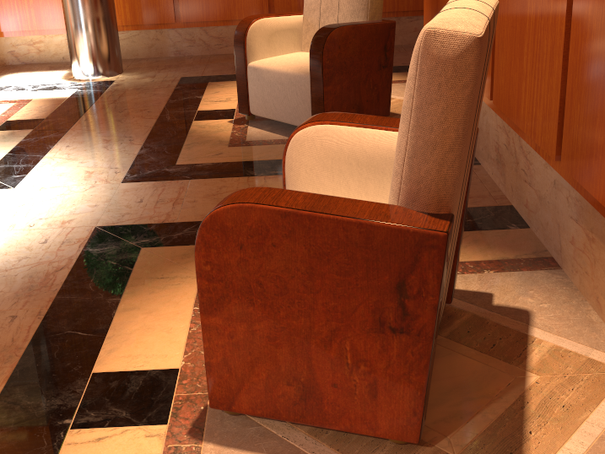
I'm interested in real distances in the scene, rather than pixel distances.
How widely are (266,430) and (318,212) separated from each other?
0.61 metres

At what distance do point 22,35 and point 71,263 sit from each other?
4.24 meters

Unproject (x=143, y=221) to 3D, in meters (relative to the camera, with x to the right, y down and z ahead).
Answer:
(-0.65, -0.02, 3.06)

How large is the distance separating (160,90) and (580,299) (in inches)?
142

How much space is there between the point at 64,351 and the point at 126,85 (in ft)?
11.6

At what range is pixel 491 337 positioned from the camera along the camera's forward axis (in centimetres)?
218

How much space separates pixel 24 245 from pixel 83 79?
309cm

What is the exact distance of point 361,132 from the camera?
2119 mm

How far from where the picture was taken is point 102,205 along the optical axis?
324 cm

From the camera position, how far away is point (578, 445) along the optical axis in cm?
176

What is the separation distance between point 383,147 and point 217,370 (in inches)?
30.3

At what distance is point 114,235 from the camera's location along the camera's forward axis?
2955 mm

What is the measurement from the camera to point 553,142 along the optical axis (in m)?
2.42

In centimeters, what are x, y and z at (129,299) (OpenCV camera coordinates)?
(-57, 24, 247)

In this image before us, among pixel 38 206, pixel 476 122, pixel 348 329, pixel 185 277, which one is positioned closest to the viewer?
pixel 348 329

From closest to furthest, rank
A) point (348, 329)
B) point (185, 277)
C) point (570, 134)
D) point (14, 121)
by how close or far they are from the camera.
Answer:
point (348, 329) → point (570, 134) → point (185, 277) → point (14, 121)

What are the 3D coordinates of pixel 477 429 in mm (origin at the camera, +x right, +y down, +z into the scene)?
(414, 479, 1820)

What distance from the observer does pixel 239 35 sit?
13.7 ft

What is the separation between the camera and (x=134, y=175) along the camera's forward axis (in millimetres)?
3580

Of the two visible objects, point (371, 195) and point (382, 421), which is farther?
point (371, 195)

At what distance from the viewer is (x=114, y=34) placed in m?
5.65

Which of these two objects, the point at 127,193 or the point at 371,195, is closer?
the point at 371,195

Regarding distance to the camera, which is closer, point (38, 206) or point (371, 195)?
point (371, 195)
